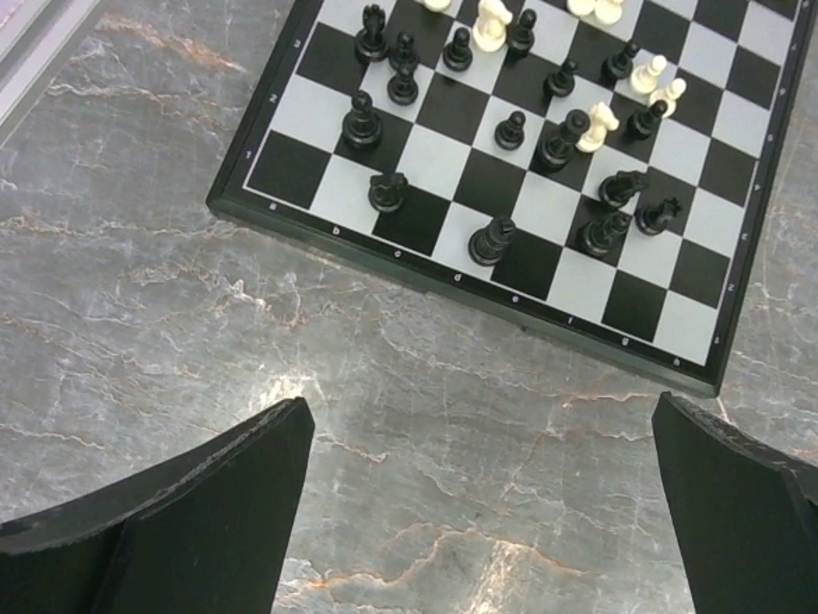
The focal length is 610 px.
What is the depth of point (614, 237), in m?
0.30
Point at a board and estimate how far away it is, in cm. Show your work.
Position in the image: (628, 301)
Opposite edges: (264, 70), (767, 199)
Size in the image = sqrt((767 - 264)^2 + (199 - 70)^2) = 519 px
Physical size: about 28.4 cm
Distance from the camera = focal length * physical size / size in the image = 610 * 28.4 / 519 = 33.4 cm
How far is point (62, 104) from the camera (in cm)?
29.0
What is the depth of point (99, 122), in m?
0.29
